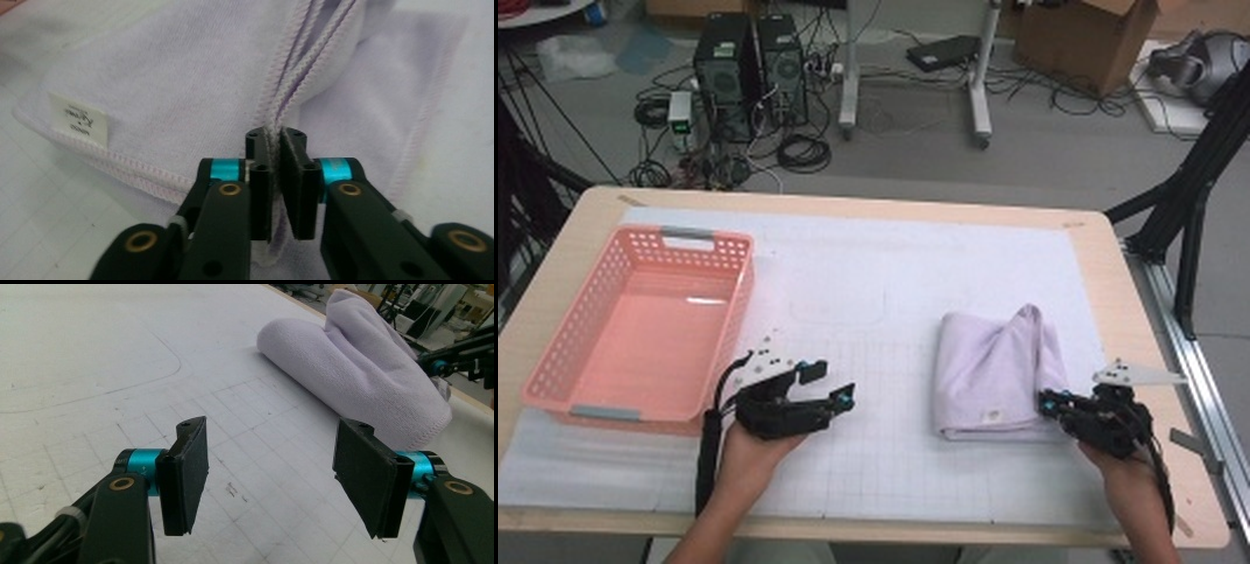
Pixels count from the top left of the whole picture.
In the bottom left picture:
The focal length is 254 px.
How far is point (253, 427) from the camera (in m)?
0.20
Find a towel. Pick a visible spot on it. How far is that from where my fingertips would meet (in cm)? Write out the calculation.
Where the fingertips would meet: at (268, 440), depth ≈ 11.4 cm
Towel: at (360, 372), depth ≈ 22.1 cm
Ahead = object depth − fingertip depth = 22.1 − 11.4 = 10.7 cm
Right of the fingertips ≈ 9.0 cm
Down from the fingertips ≈ -5.3 cm
Distance = √(ahead² + right² + down²) = √(10.7² + 9.0² + (-5.3)²) = 15.0 cm
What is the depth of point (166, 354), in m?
0.24
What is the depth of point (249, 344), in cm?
30.3
